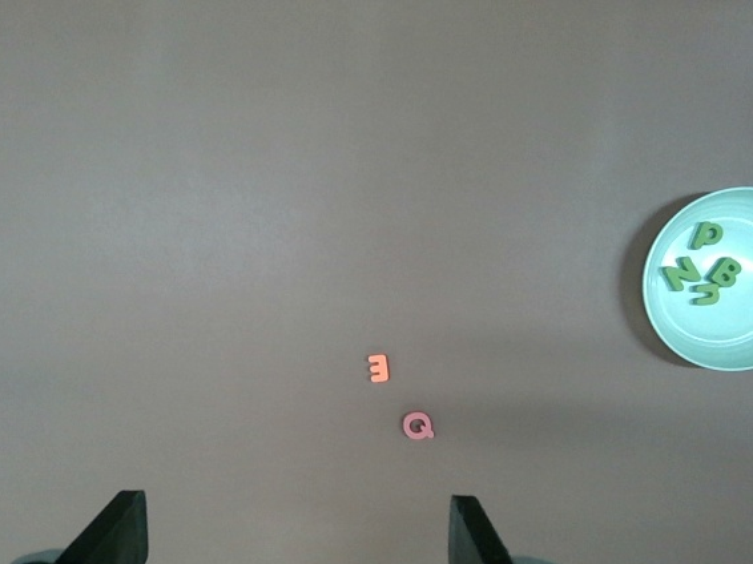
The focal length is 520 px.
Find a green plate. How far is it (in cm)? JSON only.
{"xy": [697, 272], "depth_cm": 57.1}
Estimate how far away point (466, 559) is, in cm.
13.1
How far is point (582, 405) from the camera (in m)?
0.600
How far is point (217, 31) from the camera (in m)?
0.584
